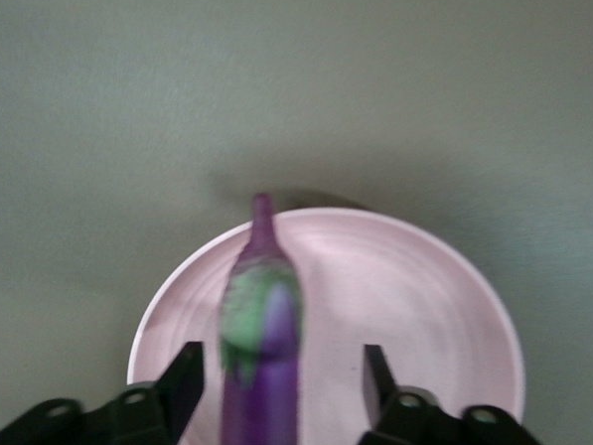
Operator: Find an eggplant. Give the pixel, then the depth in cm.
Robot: (x=264, y=345), 15 centimeters
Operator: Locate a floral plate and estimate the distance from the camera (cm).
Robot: This photo doesn't show any floral plate.
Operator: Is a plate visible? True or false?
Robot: true
